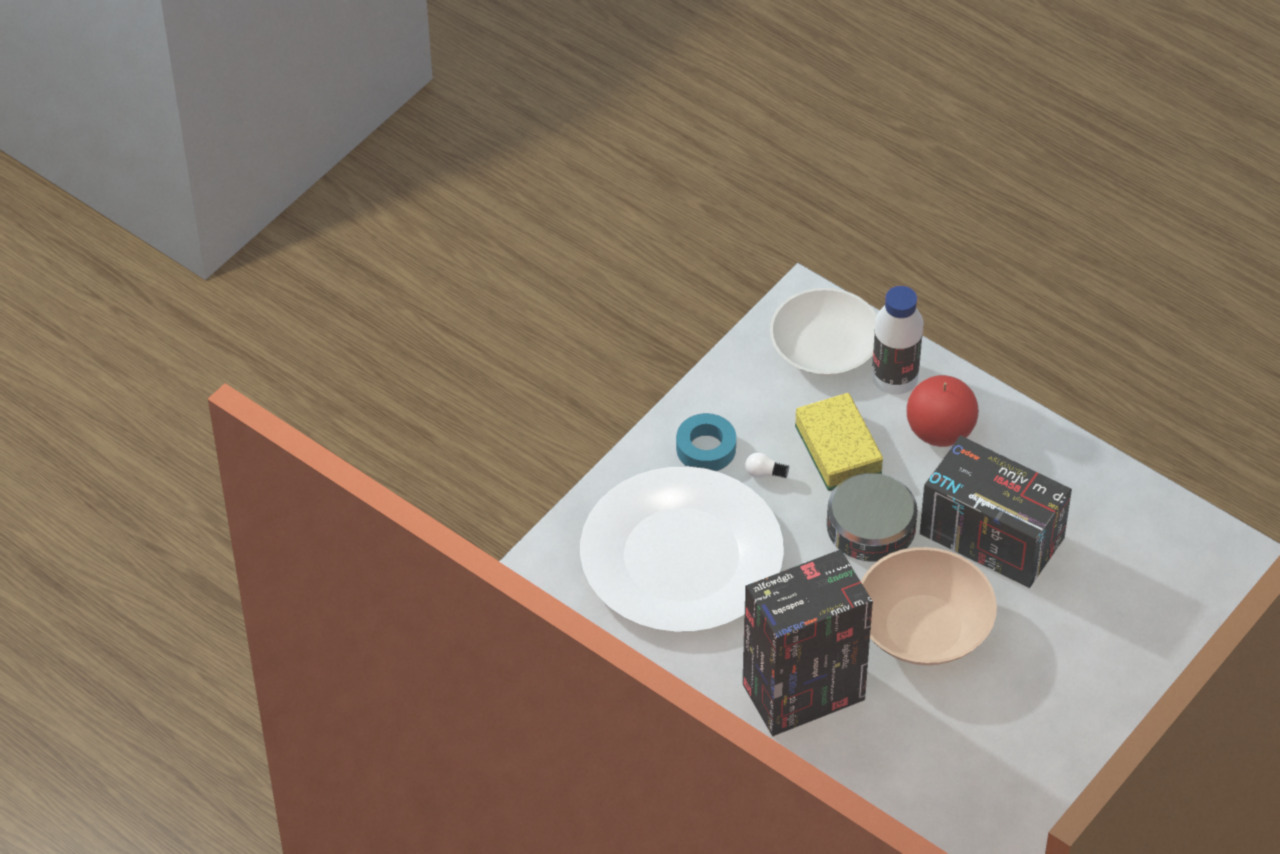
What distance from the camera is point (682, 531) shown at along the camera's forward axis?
11.004 feet

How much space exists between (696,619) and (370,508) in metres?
0.646

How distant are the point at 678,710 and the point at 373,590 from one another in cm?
32.5

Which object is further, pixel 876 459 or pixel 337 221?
pixel 337 221

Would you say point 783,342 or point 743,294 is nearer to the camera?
point 783,342

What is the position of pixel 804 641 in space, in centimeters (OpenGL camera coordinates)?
(14.5, -18.9, -311.5)

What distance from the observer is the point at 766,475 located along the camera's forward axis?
11.108 feet

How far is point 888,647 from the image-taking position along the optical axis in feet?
10.691

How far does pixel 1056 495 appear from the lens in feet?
10.772

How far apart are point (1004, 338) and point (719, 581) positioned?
1414mm

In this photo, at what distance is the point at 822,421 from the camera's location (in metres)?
3.403

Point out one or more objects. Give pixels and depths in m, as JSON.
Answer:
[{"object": "bottle", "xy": [897, 342], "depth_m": 3.396}]

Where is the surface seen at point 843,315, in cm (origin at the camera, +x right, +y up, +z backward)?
(20.2, 11.1, -351.2)

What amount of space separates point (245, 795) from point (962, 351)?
3.680ft

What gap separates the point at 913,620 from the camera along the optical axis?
129.50 inches

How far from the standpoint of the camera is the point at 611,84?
4.934 metres

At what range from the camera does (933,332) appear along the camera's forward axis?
4655mm

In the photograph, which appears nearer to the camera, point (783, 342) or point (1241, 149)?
point (783, 342)
